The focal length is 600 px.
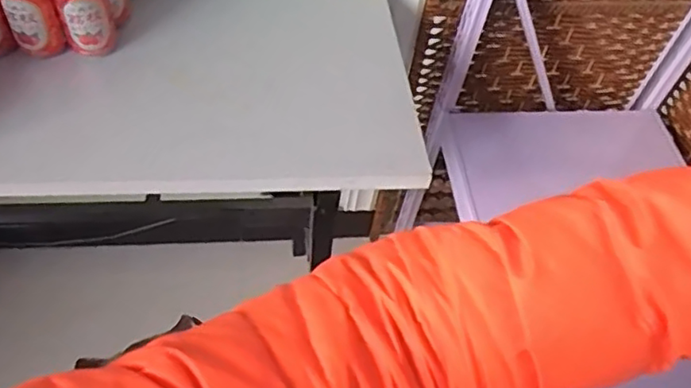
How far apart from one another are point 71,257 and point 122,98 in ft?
2.86

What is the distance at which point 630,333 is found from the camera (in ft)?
0.82

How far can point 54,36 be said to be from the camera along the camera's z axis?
0.75 m

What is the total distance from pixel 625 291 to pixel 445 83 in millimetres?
855

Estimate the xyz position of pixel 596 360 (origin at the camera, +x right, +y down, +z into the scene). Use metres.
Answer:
(0.103, 0.068, 0.258)

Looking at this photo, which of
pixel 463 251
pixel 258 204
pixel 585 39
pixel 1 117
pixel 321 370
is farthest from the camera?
pixel 585 39

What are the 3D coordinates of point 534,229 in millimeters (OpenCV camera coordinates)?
(81, 15, 265)

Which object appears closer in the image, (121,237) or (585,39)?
(585,39)

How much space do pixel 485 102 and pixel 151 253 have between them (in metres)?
0.93

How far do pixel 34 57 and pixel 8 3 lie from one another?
7.9cm

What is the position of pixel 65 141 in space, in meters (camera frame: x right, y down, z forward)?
(-0.367, -0.068, 0.766)

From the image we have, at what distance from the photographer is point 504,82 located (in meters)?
1.15

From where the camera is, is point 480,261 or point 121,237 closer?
point 480,261

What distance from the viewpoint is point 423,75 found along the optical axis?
110.4 cm

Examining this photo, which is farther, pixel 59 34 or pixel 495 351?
pixel 59 34

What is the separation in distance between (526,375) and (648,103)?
1.01 m

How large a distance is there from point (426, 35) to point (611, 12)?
12.76 inches

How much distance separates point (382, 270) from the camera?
279 millimetres

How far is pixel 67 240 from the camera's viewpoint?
1474mm

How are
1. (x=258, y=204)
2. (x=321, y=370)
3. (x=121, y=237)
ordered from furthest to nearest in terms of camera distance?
(x=121, y=237)
(x=258, y=204)
(x=321, y=370)

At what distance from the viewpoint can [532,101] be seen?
119.1 cm

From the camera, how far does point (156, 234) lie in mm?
1428

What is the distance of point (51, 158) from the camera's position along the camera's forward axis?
30.09 inches
